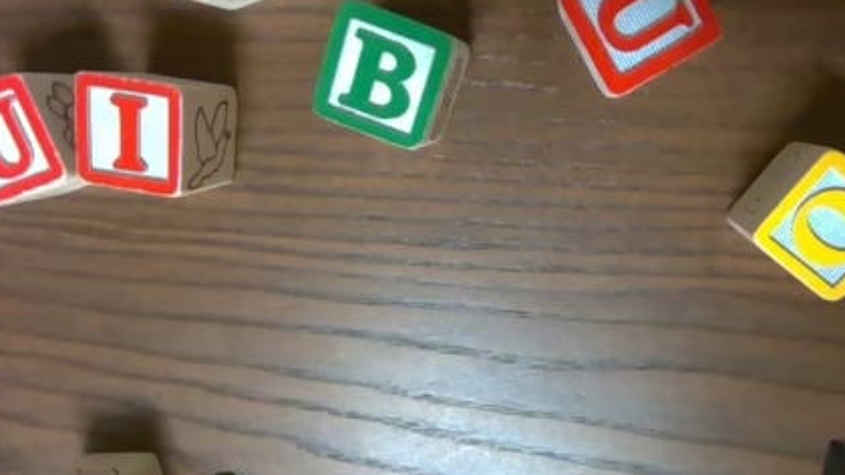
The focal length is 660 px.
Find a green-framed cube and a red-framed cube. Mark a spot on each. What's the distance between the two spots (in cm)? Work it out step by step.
Green-framed cube: pixel (389, 83), depth ≈ 16.3 cm
Red-framed cube: pixel (155, 121), depth ≈ 17.0 cm
Offset in the image plane ≈ 6.3 cm
Depth offset = 17.0 − 16.3 = 0.7 cm
Distance = √(offset in the image plane² + depth offset²) = √(6.3² + 0.7²) = 6.3 cm
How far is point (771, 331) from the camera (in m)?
0.20
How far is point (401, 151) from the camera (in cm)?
19.8
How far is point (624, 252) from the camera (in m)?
0.20
